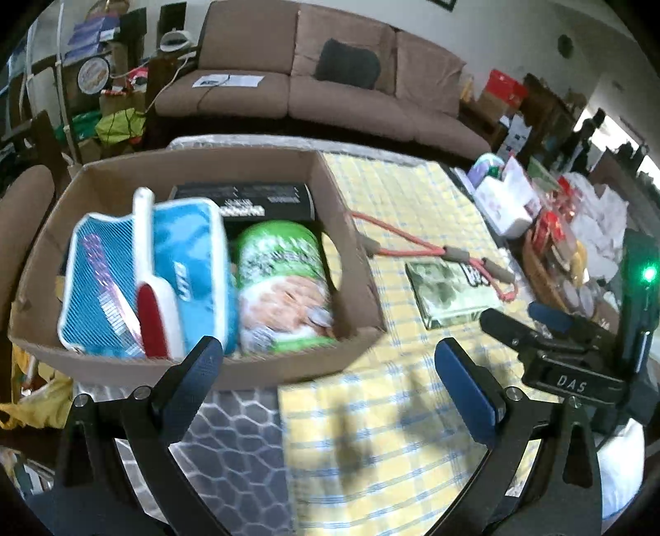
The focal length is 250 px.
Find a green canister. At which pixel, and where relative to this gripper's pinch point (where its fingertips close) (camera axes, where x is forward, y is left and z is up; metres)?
[281, 289], offset (0.086, 0.040, 0.015)

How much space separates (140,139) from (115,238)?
1.14 metres

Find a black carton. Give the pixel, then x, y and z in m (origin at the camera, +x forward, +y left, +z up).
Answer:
(248, 200), at (0.294, 0.098, 0.080)

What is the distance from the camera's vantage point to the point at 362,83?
117.7cm

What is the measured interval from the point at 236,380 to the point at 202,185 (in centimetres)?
24.6

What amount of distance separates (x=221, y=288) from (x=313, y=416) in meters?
0.15

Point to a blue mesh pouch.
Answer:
(99, 285)

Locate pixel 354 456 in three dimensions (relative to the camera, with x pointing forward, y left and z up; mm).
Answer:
(180, -23, -169)

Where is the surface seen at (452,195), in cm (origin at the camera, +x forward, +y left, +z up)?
(60.3, -33.1, 19.0)

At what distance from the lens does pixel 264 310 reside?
0.677 ft

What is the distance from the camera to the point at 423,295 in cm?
37.4

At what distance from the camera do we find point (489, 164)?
64.7 centimetres

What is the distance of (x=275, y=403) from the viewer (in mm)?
248

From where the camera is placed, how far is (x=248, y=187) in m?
0.31

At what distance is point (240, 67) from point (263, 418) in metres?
1.65

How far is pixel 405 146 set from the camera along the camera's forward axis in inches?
45.13

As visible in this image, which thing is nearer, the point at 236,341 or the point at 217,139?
the point at 236,341

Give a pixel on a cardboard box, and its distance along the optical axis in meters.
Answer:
[351,248], 0.226 meters

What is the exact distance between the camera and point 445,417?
0.22 meters

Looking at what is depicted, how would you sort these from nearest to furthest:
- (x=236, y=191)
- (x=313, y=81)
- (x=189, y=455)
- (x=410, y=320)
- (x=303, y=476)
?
(x=303, y=476)
(x=189, y=455)
(x=236, y=191)
(x=410, y=320)
(x=313, y=81)

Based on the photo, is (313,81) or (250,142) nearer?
(250,142)
